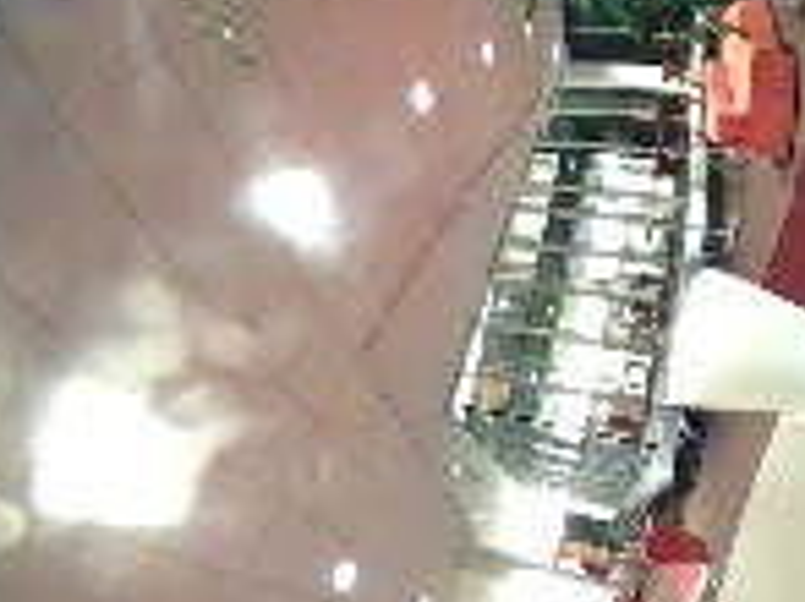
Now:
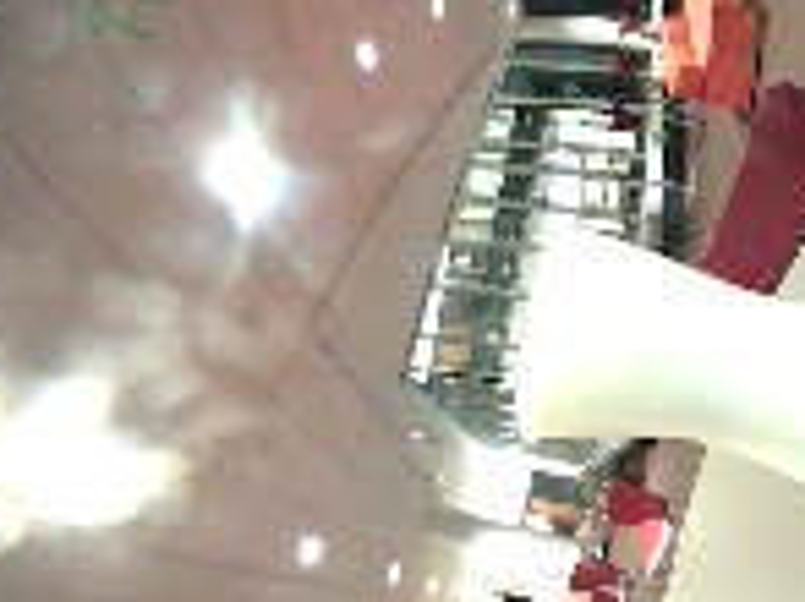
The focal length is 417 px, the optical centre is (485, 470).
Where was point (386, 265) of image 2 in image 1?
[433, 302]
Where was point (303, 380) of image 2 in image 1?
[349, 408]
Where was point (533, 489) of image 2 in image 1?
[566, 532]
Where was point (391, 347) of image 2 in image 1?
[435, 382]
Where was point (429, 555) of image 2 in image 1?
[460, 592]
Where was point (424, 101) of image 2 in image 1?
[473, 143]
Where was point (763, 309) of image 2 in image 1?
out of view
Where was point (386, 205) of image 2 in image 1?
[435, 244]
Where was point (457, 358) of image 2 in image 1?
[496, 397]
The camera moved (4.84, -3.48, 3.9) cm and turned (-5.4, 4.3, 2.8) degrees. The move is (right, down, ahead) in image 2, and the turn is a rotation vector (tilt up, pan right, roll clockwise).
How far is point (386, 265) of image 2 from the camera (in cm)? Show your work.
Match in image 1: (433, 302)
Lens distortion: too large to triangulate
Depth by eye ≈ 349.9 cm
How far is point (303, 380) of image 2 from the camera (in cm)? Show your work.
Match in image 1: (349, 408)
Lens distortion: too large to triangulate
Depth by eye ≈ 291.2 cm
